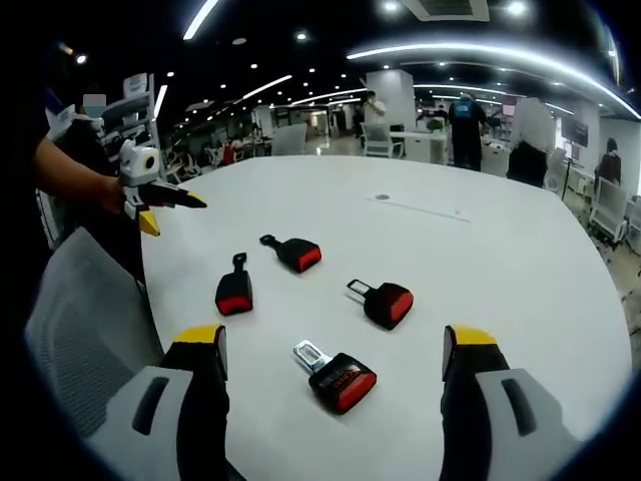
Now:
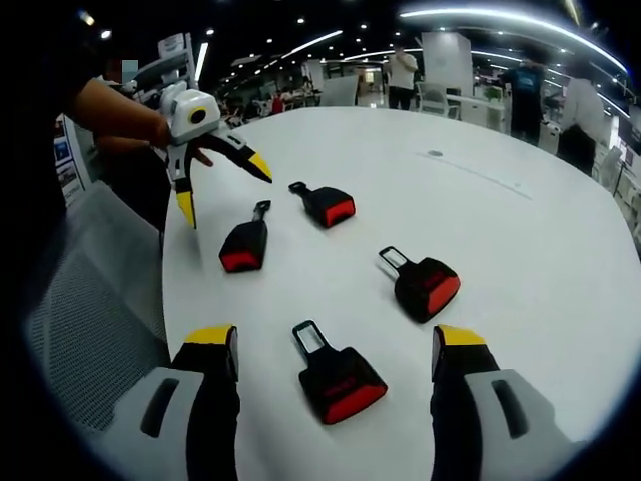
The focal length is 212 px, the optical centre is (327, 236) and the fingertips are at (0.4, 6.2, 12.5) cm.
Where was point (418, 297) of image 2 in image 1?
[383, 312]
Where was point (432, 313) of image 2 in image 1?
[396, 321]
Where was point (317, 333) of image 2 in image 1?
[314, 349]
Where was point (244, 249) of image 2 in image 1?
[236, 294]
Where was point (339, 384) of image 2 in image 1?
[341, 376]
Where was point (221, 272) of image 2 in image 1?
[218, 315]
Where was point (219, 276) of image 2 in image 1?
[217, 319]
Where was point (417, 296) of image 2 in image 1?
[382, 311]
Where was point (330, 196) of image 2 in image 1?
[299, 246]
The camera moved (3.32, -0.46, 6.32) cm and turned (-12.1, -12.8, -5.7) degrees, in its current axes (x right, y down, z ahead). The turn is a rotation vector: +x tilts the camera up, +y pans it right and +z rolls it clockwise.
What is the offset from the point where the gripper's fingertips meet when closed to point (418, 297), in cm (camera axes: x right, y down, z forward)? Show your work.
In image 1: (383, 312)
Lens distortion: small
Without the rotation = (383, 312) rotated by (12.1, 12.8, 5.7) degrees = (427, 276)
Disparity in y = 276 − 297 = -21 px
Pixels from centre = 276 − 236 = 40 px
Depth = (focal length × move down − pixels from centre × move ahead) ÷ disparity = (212 × (-0.46) − 40 × 6.32) ÷ (-21) = (-97.52 − 252.8) ÷ (-21) = -350.32 ÷ (-21) = 16.7 cm
Right of the camera ≈ 7.9 cm
Down from the camera ≈ 5.3 cm
From the fingertips = (right, down, depth) − fingertips = (7.9, 5.3, 16.7) − (0.4, 6.2, 12.5) = (7.5, -0.9, 4.2) cm
Between the fingers? no
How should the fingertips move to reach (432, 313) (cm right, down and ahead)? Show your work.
In image 1: (396, 321)
Lens distortion: large, but it has little effect on this depth
Without the rotation = (396, 321) rotated by (12.1, 12.8, 5.7) degrees = (439, 287)
Disparity in y = 287 − 313 = -26 px
Pixels from centre = 287 − 236 = 51 px
Depth = (focal length × move down − pixels from centre × move ahead) ÷ disparity = (212 × (-0.46) − 51 × 6.32) ÷ (-26) = (-97.52 − 322.32) ÷ (-26) = -419.84 ÷ (-26) = 16.1 cm
Right of the camera ≈ 9.2 cm
Down from the camera ≈ 6.8 cm
From the fingertips = (right, down, depth) − fingertips = (9.2, 6.8, 16.1) − (0.4, 6.2, 12.5) = (8.8, 0.6, 3.6) cm
Between the fingers? no
